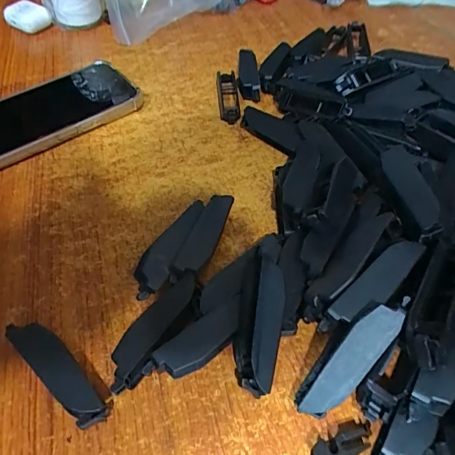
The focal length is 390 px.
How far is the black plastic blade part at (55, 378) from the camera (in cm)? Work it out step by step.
Edges: (10, 324), (92, 425)
True size ≈ 6.8 cm
Size in pixels = √((92 - 10)² + (425 - 324)²) = 130 px
Distance from the camera = focal length × true size / size in pixels = 390 × 6.8 / 130 = 20.4 cm
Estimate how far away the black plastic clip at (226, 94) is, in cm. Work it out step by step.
Edges: (225, 72), (231, 125)
True size ≈ 4.9 cm
Size in pixels = √((231 - 225)² + (125 - 72)²) = 53 px
Distance from the camera = focal length × true size / size in pixels = 390 × 4.9 / 53 = 36.1 cm
